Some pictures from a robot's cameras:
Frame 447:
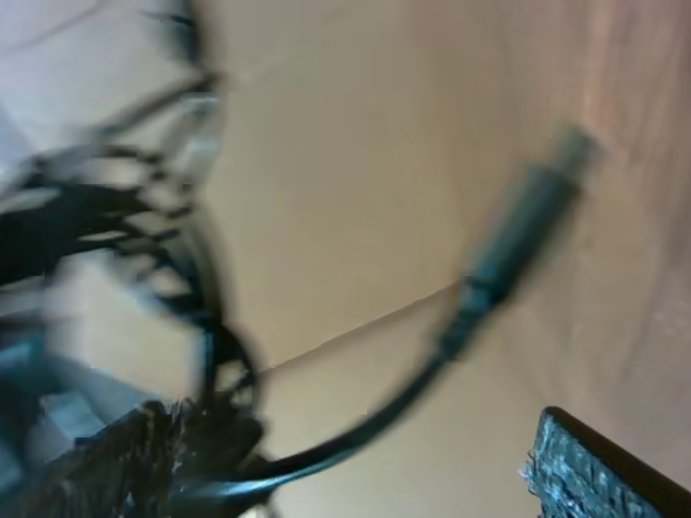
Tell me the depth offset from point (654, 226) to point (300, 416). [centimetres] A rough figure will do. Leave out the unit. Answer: 86
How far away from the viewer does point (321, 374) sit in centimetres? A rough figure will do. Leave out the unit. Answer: 113
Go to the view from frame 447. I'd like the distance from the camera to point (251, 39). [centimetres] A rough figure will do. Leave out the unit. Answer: 55
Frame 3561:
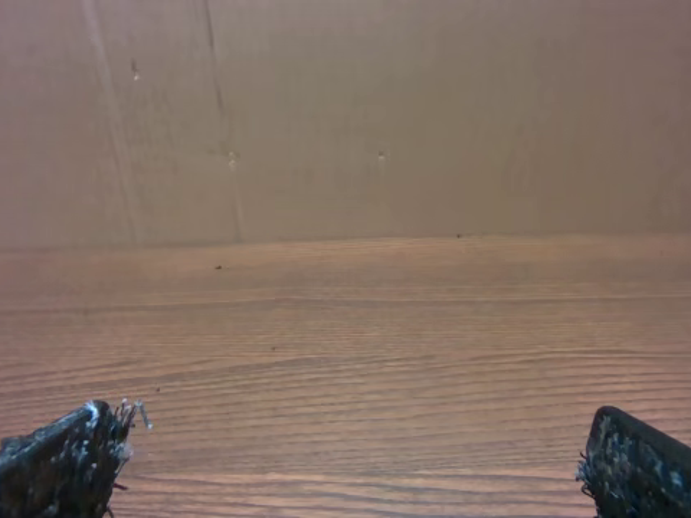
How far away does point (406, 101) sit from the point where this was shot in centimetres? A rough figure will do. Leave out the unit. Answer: 56
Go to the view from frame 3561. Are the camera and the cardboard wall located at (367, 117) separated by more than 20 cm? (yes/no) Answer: Yes
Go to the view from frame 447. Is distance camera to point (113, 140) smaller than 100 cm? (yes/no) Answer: Yes
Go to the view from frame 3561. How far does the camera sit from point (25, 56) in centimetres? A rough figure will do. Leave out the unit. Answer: 57
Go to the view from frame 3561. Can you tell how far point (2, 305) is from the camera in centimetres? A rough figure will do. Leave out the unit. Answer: 53
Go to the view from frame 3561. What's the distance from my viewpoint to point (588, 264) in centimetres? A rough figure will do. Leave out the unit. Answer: 54
